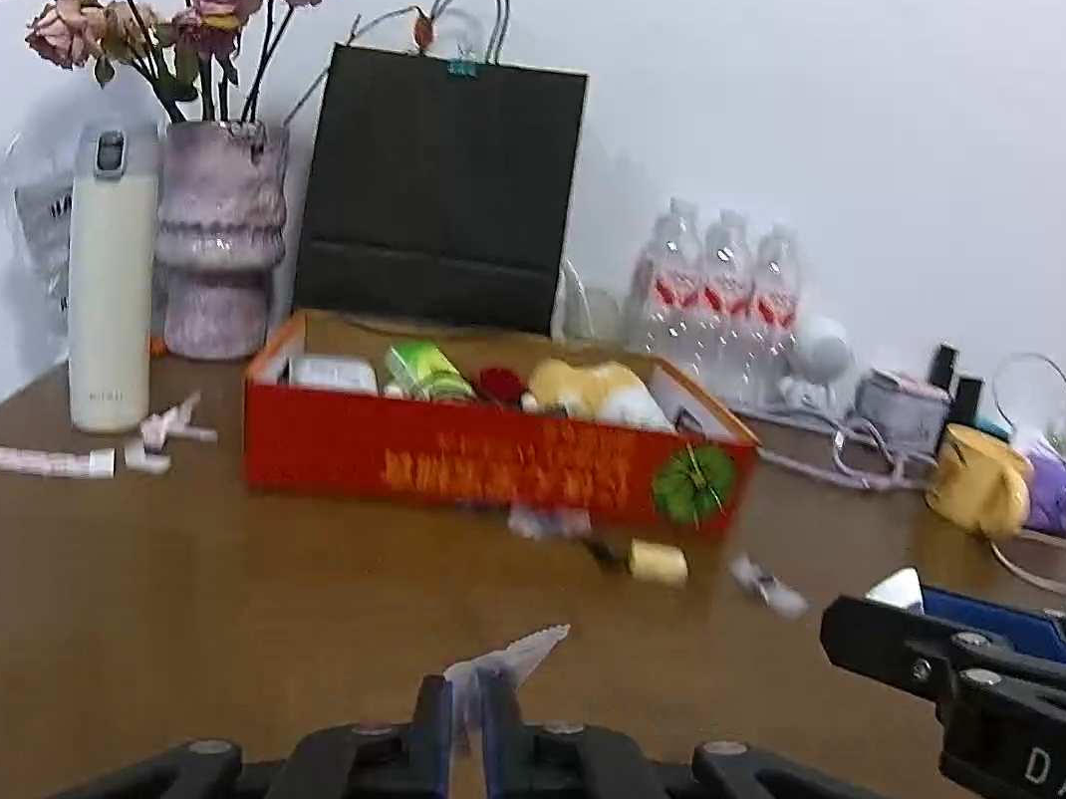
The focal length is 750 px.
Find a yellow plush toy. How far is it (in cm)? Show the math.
Pixel: (607, 393)
Opposite edges: (528, 381), (652, 399)
Size in the image = √((652 - 528)² + (399 - 381)²) = 125 px
True size ≈ 10.6 cm
Distance from the camera = focal length · true size / size in the image = 750 · 10.6 / 125 = 63.6 cm
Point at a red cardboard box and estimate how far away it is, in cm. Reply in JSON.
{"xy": [330, 442], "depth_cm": 43.7}
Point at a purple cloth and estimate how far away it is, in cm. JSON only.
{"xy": [1055, 487], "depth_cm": 60.5}
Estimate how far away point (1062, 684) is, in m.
0.10
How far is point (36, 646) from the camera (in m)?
0.29
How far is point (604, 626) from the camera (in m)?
0.37
